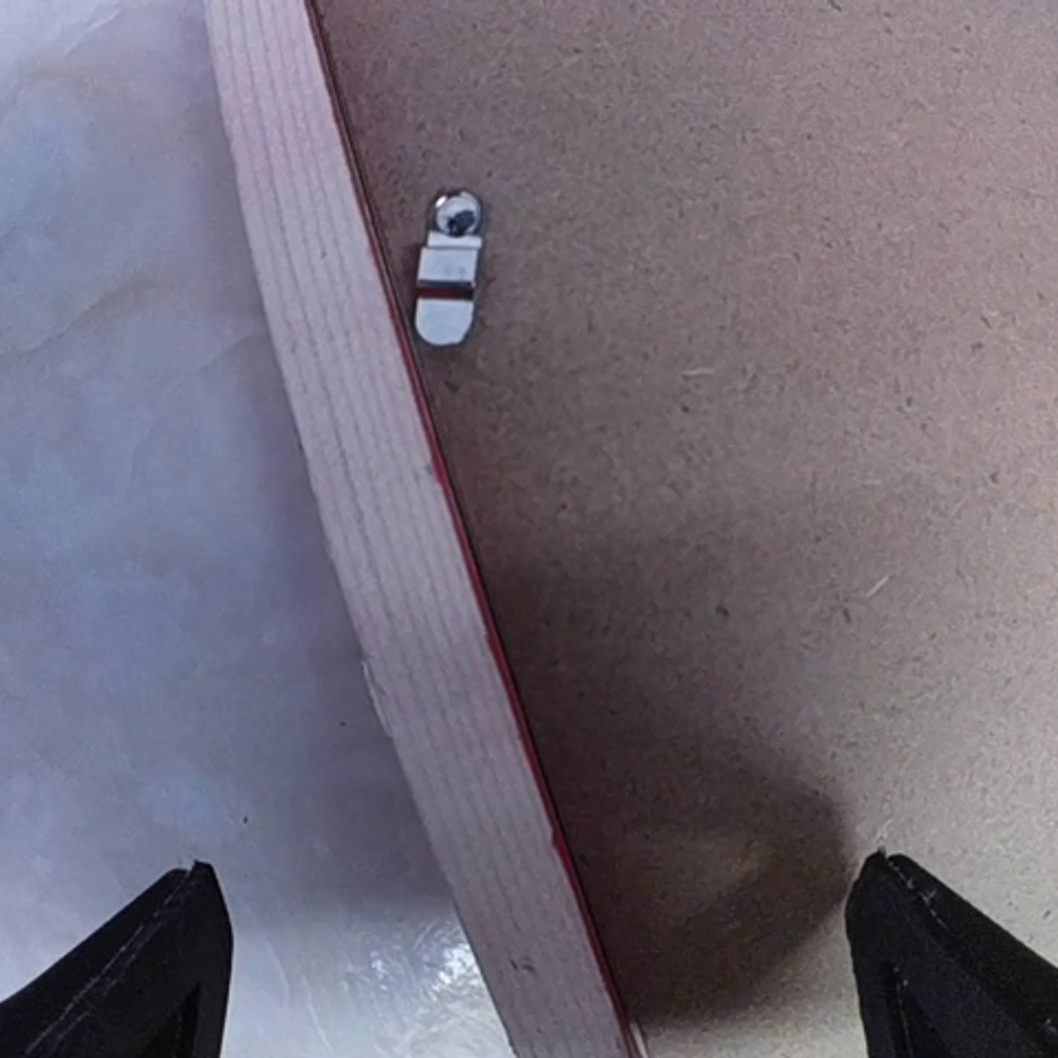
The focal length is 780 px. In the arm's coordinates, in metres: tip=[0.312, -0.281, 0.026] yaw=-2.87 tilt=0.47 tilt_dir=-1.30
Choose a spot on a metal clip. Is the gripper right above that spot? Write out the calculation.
Metal clip: at (448, 265)
Going straight down, the gripper lands at: (536, 915)
Gap right in the picture ~ -0.011 m
Gap up in the picture ~ 0.088 m
Picture right, in the arm's axes = (cos(yaw), sin(yaw)) = (cos(-2.87), sin(-2.87)) = (-0.963, -0.268)
Picture up, in the arm's axes = (-sin(yaw), cos(yaw)) = (0.268, -0.963)
Move = gap right * picture right + gap up * picture up = -0.011 * (-0.963, -0.268) + 0.088 * (0.268, -0.963) = (0.034, -0.082) m
New position = tip + move = (0.312, -0.281) + (0.034, -0.082) = (0.346, -0.363) m
Length of the move = sqrt(0.034**2 + (-0.082)**2) = 0.089 m
Lined up (within 0.02 m)? 0.089 >= 0.02, so no
